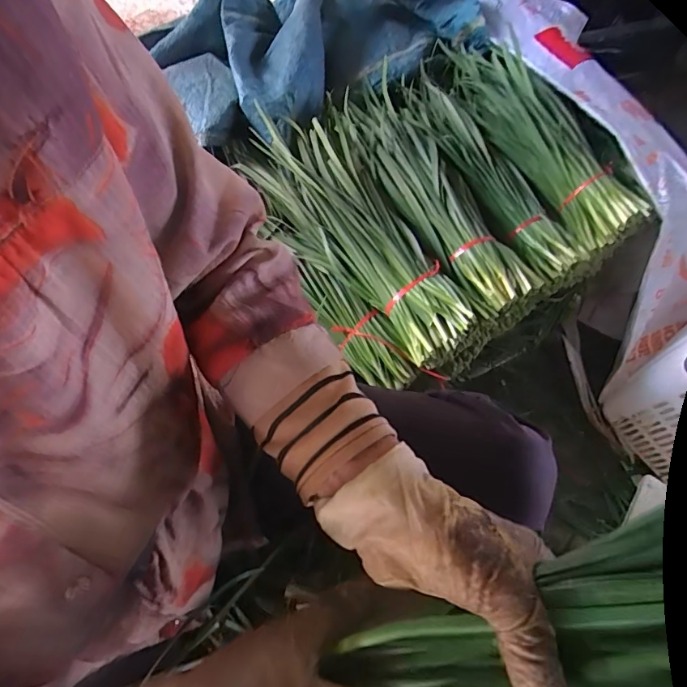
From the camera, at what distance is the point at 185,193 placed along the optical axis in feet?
0.819

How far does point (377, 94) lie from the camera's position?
71.4cm

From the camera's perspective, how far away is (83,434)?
21.1cm

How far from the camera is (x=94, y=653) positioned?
0.290 meters

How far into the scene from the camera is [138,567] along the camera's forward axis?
30.7cm

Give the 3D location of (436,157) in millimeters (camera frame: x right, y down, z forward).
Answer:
(129, -258, 633)

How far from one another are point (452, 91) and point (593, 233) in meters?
0.308

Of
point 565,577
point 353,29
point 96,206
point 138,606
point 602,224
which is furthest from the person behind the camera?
point 353,29

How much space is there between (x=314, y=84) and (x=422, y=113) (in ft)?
0.559

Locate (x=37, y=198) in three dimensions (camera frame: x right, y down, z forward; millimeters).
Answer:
(-115, -54, 172)

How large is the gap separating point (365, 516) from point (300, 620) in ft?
0.215

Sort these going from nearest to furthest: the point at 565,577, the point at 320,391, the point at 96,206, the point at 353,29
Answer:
the point at 96,206 < the point at 565,577 < the point at 320,391 < the point at 353,29

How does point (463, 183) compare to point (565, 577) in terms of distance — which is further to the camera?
point (463, 183)

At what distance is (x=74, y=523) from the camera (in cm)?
22.5

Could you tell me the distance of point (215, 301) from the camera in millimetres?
269

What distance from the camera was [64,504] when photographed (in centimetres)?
22.1

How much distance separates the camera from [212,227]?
0.272 m

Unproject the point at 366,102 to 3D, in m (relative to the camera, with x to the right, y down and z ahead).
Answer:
(0.036, -0.373, 0.704)

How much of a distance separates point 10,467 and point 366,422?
16.6 centimetres

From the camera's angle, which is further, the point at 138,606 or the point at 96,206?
the point at 138,606

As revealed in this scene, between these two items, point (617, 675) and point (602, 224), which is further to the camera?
point (602, 224)

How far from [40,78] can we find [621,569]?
29.6cm

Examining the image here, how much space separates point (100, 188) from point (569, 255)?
0.569 meters
